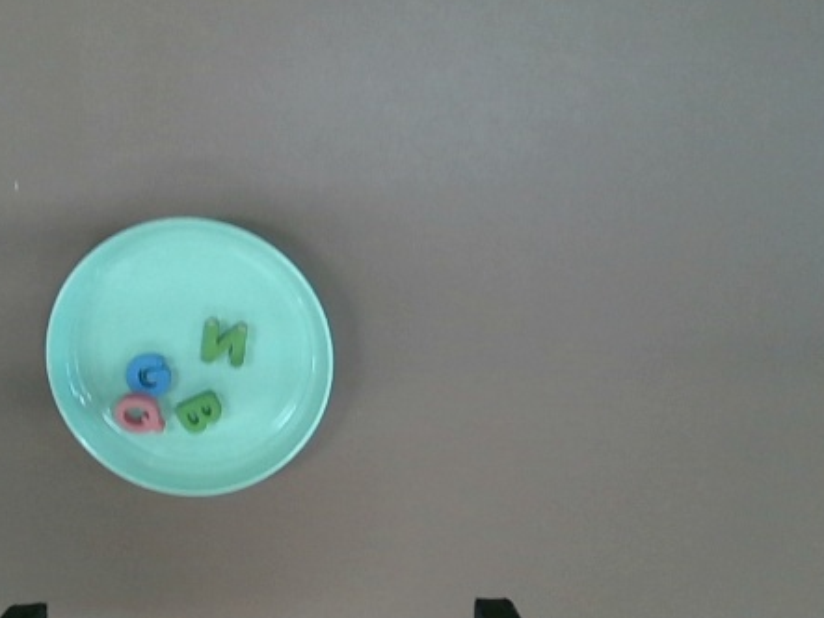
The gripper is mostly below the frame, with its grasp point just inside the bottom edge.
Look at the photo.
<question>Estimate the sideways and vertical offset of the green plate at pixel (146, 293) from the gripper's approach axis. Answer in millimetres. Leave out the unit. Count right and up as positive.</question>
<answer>[-100, 60]</answer>
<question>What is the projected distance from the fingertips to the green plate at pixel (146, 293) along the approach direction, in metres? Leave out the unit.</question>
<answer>0.350</answer>
